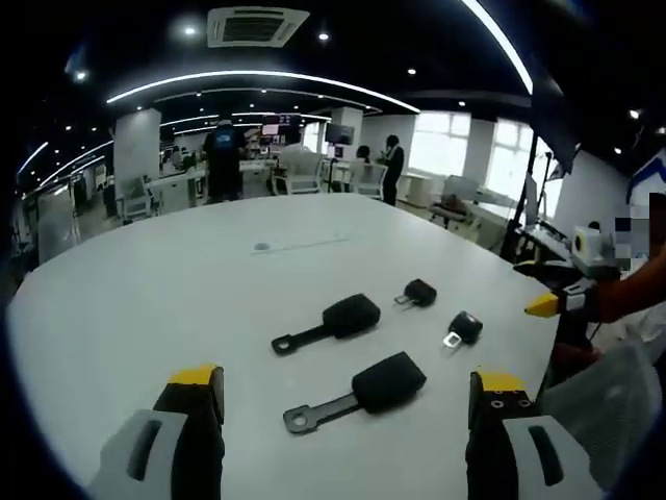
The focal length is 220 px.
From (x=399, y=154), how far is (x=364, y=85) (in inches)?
99.94

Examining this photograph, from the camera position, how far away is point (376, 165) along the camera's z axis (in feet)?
10.918

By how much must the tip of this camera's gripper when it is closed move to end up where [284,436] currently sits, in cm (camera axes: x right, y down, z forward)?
(-6.2, 10.9, 5.6)

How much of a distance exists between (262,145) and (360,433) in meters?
3.987

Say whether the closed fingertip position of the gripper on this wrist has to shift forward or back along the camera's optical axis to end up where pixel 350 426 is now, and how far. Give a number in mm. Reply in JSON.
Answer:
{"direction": "forward", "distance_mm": 77}

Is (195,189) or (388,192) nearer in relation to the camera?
(195,189)

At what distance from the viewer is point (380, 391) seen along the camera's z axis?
0.208 metres

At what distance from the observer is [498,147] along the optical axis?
127.05 inches

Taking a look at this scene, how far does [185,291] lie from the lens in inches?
13.65

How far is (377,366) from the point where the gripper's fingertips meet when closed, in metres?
0.137

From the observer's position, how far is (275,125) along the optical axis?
3.040 m

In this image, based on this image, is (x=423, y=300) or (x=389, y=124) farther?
(x=389, y=124)

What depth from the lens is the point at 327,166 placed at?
3862 millimetres

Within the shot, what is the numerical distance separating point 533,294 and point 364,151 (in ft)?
12.100

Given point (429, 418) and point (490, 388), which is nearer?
point (490, 388)

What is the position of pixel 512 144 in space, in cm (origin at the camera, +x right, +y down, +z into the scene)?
(342.6, -254.0, 294.5)

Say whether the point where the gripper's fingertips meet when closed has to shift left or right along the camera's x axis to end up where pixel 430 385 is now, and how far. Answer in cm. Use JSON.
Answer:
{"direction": "right", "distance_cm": 11.0}

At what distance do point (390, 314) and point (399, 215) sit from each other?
2.590 ft

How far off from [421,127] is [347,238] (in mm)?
5741

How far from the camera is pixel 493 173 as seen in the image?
3491mm

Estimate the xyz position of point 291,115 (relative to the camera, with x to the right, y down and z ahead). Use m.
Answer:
(-0.852, -2.589, 2.979)

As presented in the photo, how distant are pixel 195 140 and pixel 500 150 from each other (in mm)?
7457

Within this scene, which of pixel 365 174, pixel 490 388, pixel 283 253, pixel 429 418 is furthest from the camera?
pixel 365 174

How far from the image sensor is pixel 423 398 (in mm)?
227

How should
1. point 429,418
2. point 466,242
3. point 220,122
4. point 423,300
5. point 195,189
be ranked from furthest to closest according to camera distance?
point 195,189 > point 220,122 > point 466,242 > point 423,300 > point 429,418

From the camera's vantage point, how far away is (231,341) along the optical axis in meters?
0.273

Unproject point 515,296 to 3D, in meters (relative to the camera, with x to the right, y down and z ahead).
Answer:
(0.469, 0.071, 0.466)
